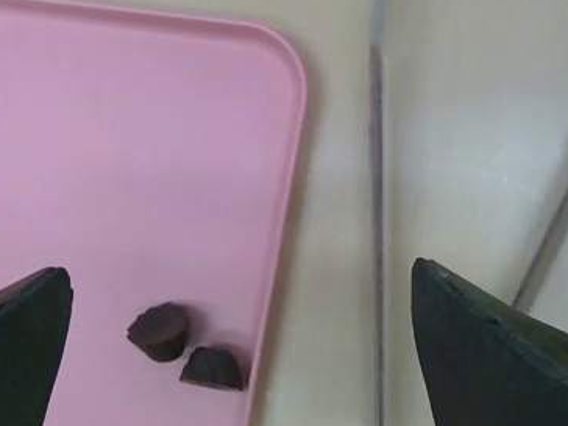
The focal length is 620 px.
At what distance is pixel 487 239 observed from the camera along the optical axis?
0.894ft

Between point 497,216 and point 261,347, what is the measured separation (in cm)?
12.1

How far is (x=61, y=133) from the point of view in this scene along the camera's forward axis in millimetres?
316

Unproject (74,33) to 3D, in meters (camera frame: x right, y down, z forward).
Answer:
(-0.110, -0.094, 0.316)

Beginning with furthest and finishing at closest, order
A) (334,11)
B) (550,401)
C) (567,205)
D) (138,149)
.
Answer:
(138,149), (334,11), (567,205), (550,401)

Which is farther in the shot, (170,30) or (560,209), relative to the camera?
(170,30)

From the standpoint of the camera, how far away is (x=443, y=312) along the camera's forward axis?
124mm

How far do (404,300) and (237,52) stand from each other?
140 mm

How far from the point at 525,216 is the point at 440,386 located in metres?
0.16

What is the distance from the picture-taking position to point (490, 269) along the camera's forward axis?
0.894 feet

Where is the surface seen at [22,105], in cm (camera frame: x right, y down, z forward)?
(-14.0, -5.8, 32.2)

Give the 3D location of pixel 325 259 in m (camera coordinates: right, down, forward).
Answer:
(0.019, 0.022, 0.289)

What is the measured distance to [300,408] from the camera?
0.29 m

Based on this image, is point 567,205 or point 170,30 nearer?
point 567,205

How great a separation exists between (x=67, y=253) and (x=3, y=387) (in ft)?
0.71

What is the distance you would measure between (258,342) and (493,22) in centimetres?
17.8

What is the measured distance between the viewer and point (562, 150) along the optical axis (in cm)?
26.5

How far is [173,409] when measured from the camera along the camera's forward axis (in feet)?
1.00

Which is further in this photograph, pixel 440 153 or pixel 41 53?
pixel 41 53

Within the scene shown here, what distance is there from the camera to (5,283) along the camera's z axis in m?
0.33

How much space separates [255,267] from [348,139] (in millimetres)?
74

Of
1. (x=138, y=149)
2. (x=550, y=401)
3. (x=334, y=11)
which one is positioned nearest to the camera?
(x=550, y=401)

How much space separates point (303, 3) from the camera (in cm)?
29.0
